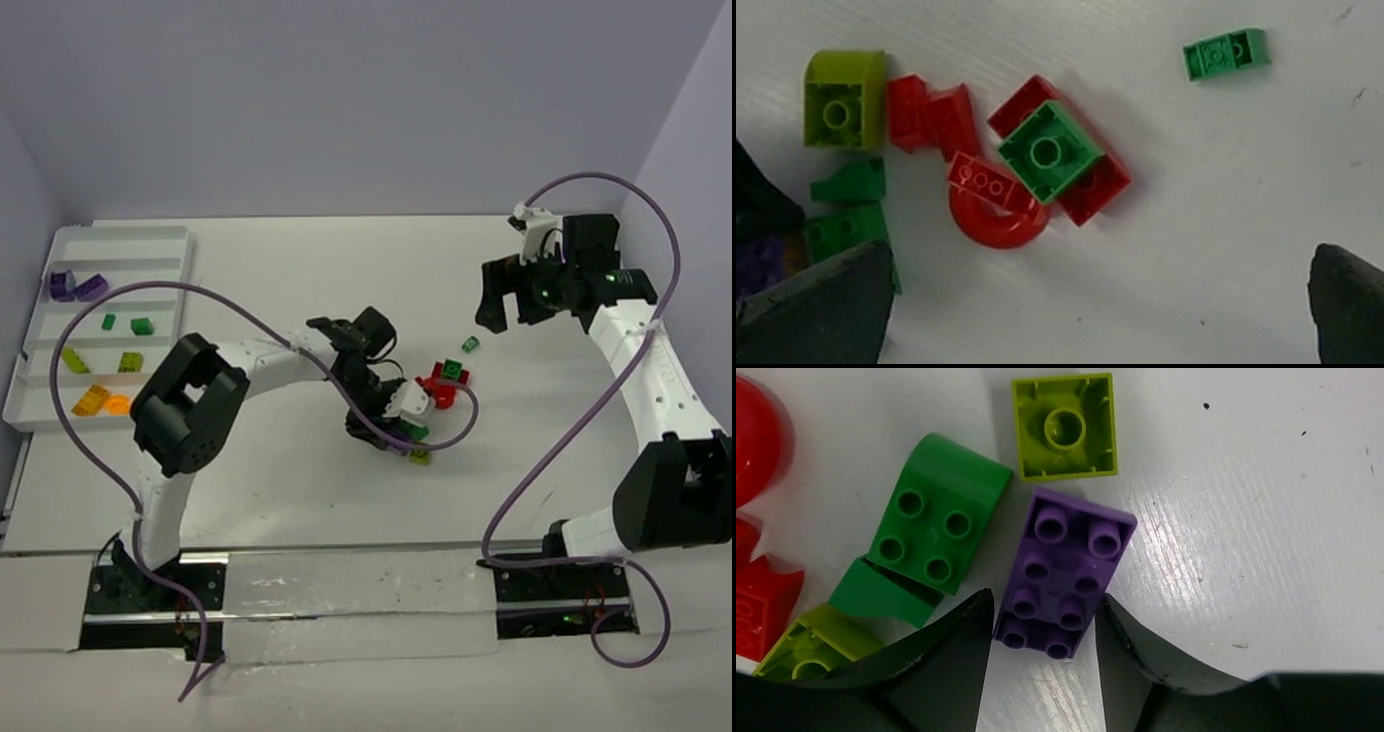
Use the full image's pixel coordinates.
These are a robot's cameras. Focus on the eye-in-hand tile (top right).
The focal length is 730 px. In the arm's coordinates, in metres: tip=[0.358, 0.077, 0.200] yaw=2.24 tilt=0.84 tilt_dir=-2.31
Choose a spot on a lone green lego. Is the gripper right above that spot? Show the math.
Lone green lego: at (1225, 56)
Spot straight below the gripper: (1190, 189)
Offset right in the image: about 0.015 m
Offset up in the image: about 0.058 m
Image right, in the arm's axes = (cos(yaw), sin(yaw)) = (cos(2.24), sin(2.24)) = (-0.620, 0.784)
Image up, in the arm's axes = (-sin(yaw), cos(yaw)) = (-0.784, -0.620)
Move = offset right * image right + offset up * image up = 0.015 * (-0.620, 0.784) + 0.058 * (-0.784, -0.620) = (-0.055, -0.024) m
Goal = tip + move = (0.358, 0.077) + (-0.055, -0.024) = (0.303, 0.053) m
Distance to move = sqrt((-0.055)^2 + (-0.024)^2) = 0.060 m
Lined up (within 0.02 m)? 0.060 >= 0.02, so no
